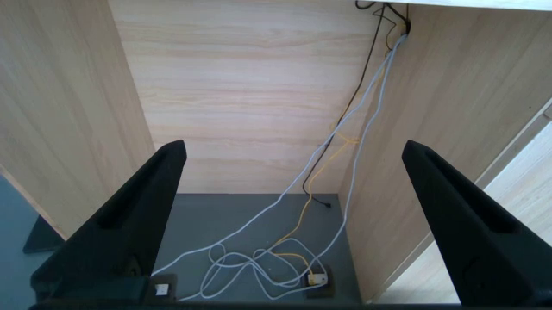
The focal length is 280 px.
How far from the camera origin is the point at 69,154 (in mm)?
551

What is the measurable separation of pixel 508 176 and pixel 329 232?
0.74 m

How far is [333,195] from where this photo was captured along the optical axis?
1.25m

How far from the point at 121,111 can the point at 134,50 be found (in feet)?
0.56

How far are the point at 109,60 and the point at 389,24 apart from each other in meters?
0.71

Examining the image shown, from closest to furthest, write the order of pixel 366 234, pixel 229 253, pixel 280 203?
pixel 366 234
pixel 229 253
pixel 280 203

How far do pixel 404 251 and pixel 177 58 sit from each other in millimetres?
799

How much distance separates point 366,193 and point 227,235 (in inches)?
21.22

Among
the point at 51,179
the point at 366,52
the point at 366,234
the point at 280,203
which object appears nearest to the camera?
the point at 51,179

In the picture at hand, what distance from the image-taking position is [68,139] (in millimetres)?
548

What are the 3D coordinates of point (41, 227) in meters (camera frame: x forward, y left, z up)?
(1.070, 0.863, -0.229)

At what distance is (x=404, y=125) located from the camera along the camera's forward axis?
2.459 feet

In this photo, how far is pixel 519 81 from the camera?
0.44m

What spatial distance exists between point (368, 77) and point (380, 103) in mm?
86

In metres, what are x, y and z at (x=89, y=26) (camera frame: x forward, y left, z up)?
(0.622, 0.405, 0.301)

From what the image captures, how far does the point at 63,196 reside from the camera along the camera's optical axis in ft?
1.75

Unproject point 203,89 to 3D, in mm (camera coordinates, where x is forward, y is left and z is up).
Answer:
(875, 223, 226)

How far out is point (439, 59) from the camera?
2.044 ft

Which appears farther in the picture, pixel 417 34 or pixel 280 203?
pixel 280 203

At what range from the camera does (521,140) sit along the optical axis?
0.44 metres

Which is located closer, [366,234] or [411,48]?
[411,48]

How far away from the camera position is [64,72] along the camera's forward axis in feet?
1.76

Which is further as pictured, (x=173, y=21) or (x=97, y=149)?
(x=173, y=21)
